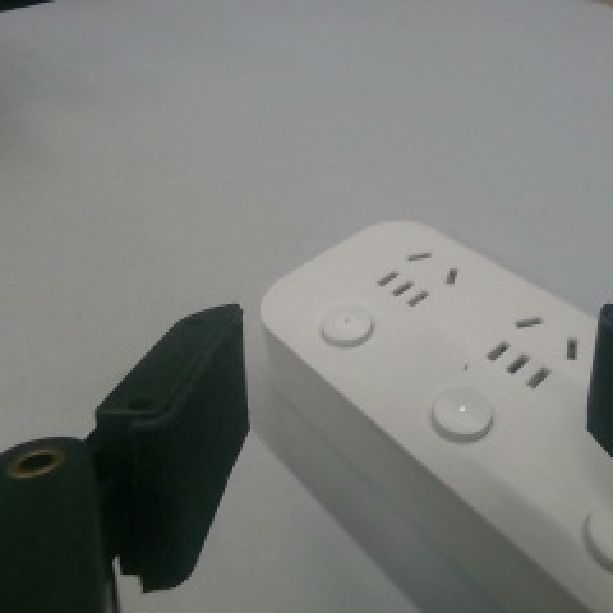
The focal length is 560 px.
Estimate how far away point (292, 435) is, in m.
0.170
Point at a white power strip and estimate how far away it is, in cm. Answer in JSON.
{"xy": [430, 353], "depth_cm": 14.8}
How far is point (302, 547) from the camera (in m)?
0.145
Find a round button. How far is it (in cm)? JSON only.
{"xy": [461, 404], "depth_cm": 13.4}
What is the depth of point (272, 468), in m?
0.162
